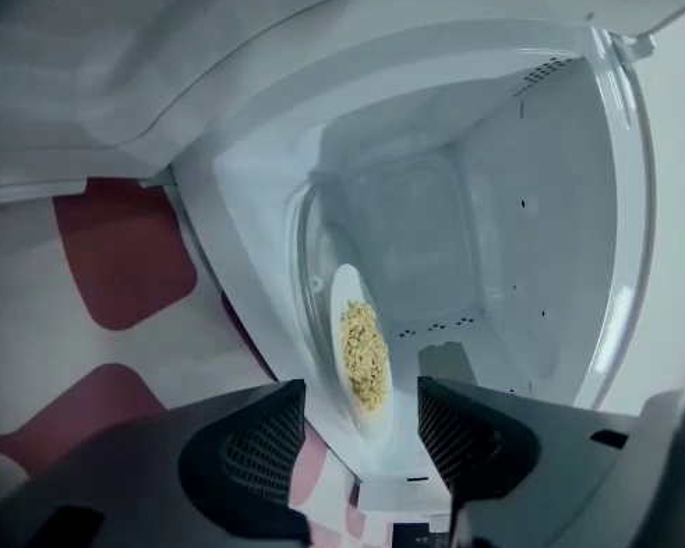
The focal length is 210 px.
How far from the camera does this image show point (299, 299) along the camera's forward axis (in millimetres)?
130

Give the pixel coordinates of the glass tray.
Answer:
[311, 232]

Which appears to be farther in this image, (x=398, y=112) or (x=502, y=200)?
(x=502, y=200)

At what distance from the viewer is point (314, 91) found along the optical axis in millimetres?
66

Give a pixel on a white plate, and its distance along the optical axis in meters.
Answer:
(343, 296), 0.156 meters

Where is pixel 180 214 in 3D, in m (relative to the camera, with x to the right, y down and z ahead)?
(-0.096, -0.035, 0.107)

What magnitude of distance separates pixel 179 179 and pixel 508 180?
0.276 metres

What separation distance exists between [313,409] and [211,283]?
0.110 m

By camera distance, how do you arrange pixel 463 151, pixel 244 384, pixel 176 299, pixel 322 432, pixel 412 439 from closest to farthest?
1. pixel 176 299
2. pixel 244 384
3. pixel 322 432
4. pixel 412 439
5. pixel 463 151

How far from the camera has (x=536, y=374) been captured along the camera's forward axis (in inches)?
6.56

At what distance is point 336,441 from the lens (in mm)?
151

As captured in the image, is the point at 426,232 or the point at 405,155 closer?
the point at 405,155

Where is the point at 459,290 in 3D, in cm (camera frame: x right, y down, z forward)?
(20.2, 2.9, 33.4)

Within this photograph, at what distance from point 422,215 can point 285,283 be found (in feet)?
0.853

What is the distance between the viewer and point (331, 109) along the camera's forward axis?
80 millimetres

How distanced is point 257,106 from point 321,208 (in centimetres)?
13.3

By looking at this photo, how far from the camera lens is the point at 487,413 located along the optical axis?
47 mm

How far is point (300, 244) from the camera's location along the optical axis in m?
0.146

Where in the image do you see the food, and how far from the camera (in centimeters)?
(360, 354), 15.1 centimeters

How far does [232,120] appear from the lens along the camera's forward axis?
0.066m
